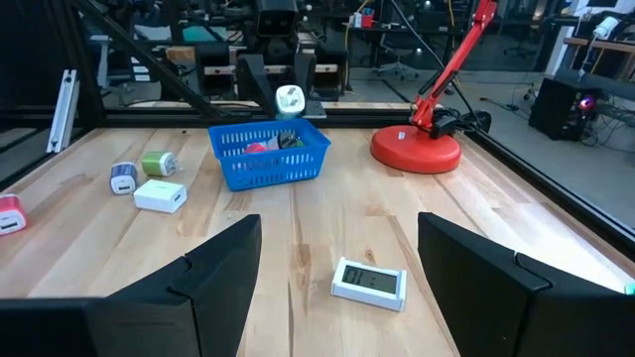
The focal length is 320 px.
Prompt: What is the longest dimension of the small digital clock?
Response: Around 6.2 cm, longest side.

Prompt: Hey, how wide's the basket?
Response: It's about 14.5 cm across.

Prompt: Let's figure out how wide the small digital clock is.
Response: That'd be about 3.3 cm.

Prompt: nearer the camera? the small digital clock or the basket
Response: the small digital clock

